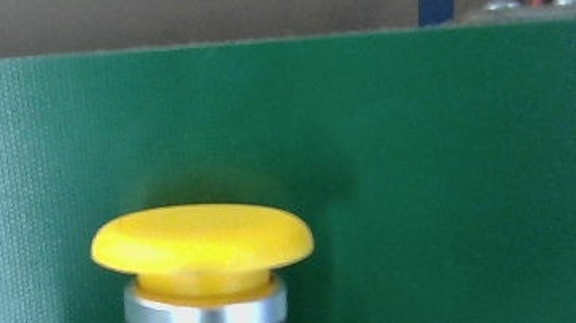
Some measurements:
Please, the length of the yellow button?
Tip to tip, the yellow button measures about 4 cm.
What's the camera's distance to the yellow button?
The z-distance from the camera to the yellow button is 13 cm.
